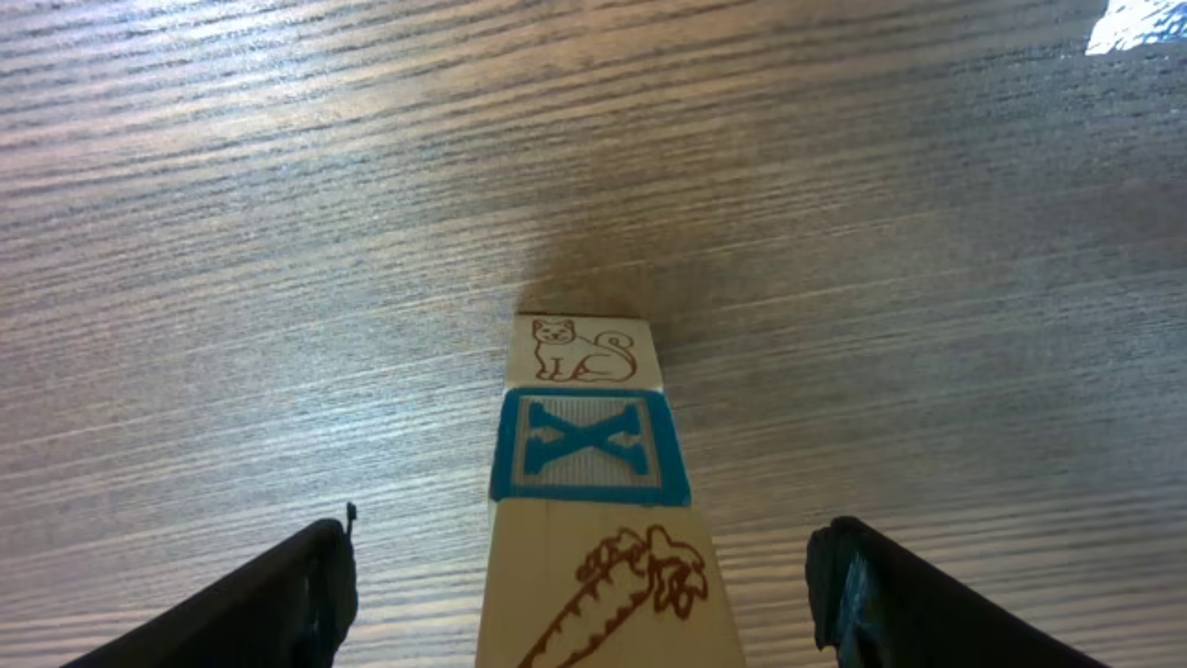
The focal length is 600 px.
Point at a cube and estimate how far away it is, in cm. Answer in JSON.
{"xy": [587, 448], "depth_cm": 10.2}
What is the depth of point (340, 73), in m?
0.113
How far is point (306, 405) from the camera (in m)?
0.148
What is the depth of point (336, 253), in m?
0.130
